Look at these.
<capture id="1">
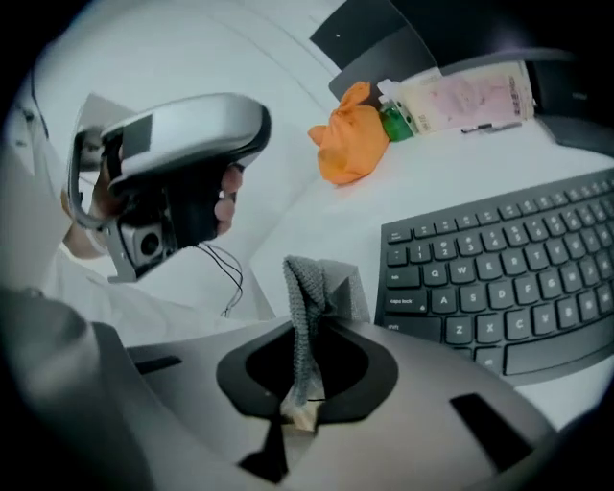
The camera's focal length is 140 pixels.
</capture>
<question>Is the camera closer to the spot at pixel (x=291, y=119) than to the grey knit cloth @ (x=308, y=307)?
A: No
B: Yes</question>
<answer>A</answer>
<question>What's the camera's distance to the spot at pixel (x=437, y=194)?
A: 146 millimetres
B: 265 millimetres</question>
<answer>A</answer>
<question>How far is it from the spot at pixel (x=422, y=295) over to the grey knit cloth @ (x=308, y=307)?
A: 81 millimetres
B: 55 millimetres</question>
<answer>A</answer>
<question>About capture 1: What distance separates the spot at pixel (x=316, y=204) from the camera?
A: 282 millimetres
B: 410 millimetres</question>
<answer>B</answer>
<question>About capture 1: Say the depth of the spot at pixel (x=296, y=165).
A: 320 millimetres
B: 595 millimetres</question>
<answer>B</answer>
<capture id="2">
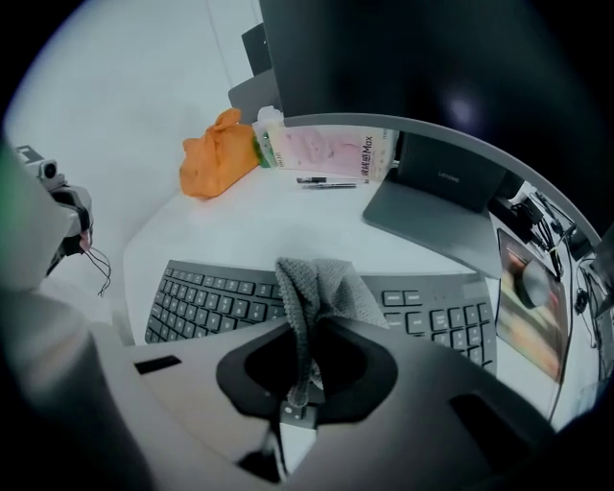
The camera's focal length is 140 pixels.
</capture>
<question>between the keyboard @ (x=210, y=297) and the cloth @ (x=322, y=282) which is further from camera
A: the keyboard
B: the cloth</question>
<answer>A</answer>
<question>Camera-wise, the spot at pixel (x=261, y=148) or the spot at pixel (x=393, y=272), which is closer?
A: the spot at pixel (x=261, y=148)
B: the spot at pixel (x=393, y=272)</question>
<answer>B</answer>
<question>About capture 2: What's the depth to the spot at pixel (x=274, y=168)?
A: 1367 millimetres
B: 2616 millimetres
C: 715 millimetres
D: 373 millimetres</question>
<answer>D</answer>
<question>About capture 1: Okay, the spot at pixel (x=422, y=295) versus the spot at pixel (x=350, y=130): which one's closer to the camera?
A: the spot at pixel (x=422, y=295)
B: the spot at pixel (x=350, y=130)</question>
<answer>A</answer>
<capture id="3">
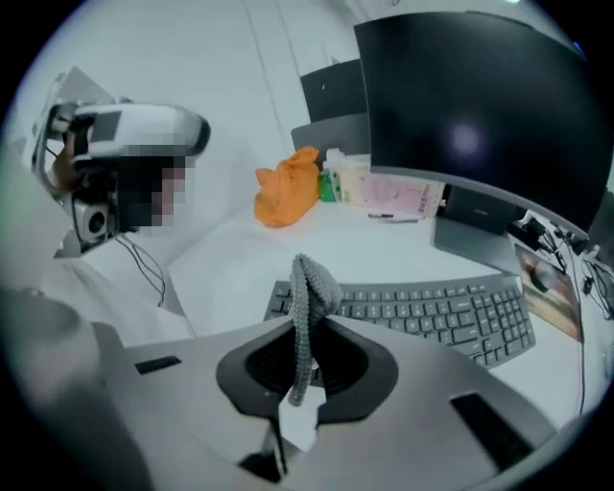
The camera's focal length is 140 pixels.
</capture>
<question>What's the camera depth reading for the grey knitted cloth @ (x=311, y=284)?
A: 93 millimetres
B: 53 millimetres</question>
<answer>A</answer>
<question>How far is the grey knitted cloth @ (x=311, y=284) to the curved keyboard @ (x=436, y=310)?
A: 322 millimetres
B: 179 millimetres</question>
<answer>B</answer>
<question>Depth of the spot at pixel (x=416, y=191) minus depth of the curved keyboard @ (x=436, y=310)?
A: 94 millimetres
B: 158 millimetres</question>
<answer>B</answer>
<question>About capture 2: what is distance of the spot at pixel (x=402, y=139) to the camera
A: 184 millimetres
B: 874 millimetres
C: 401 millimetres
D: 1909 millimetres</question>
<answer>A</answer>
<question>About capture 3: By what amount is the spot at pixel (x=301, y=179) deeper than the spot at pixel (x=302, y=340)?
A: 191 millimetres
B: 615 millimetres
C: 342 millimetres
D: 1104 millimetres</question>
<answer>C</answer>
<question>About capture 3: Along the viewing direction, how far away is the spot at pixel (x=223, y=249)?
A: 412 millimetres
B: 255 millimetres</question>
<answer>A</answer>
